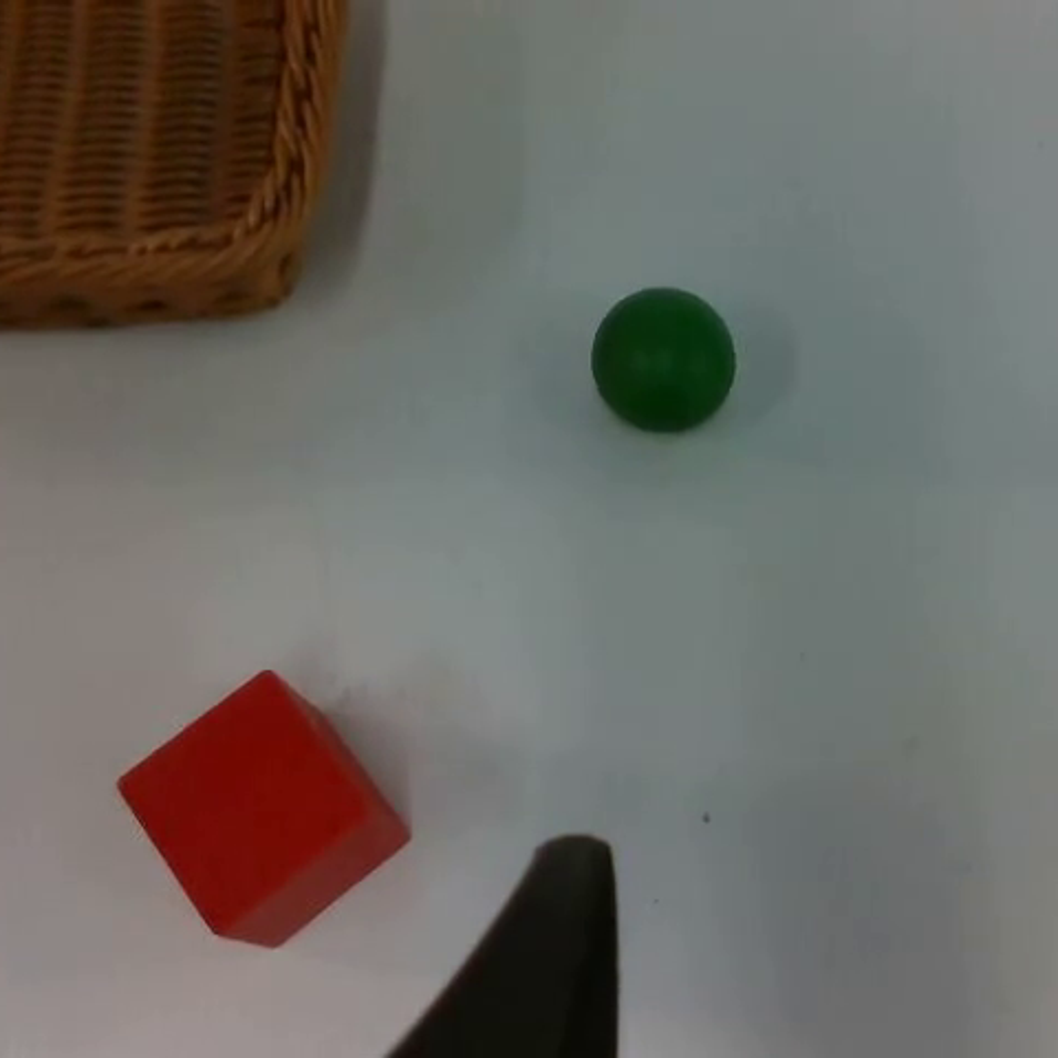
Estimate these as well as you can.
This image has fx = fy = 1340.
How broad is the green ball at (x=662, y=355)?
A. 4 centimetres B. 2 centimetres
A
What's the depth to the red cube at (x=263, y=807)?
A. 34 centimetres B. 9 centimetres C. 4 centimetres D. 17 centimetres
A
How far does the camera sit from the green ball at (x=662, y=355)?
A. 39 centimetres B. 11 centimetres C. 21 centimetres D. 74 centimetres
A
